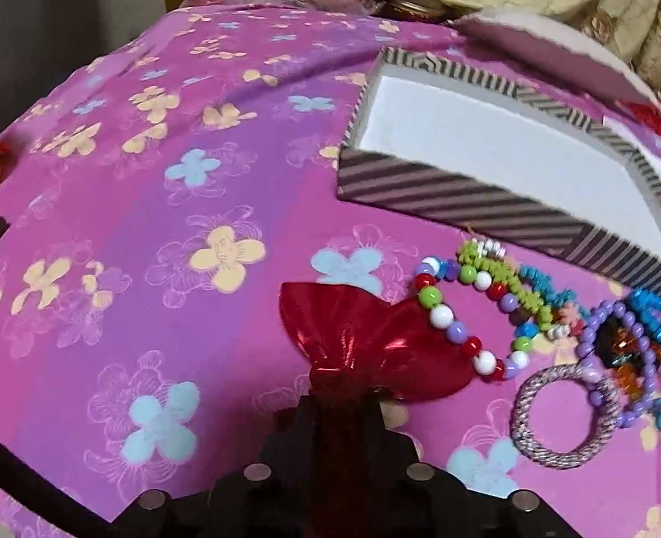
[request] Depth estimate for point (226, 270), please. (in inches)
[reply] 6.6in
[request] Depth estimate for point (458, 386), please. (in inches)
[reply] 5.2in
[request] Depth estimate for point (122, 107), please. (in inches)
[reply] 11.5in
